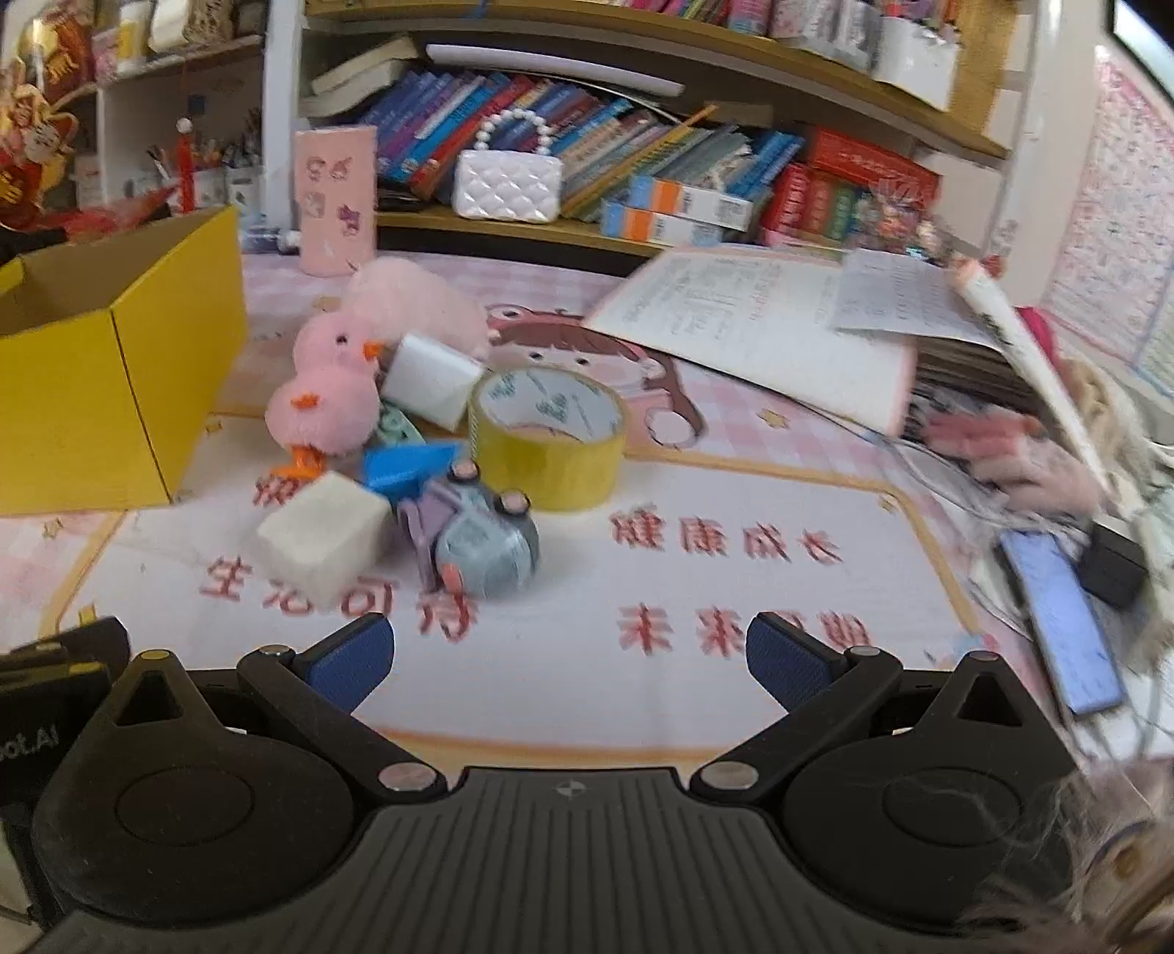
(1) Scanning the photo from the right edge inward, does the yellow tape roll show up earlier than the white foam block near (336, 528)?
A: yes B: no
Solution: A
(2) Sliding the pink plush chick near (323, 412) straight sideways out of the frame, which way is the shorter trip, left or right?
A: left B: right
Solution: A
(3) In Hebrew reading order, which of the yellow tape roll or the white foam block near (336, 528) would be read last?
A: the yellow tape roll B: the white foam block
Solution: B
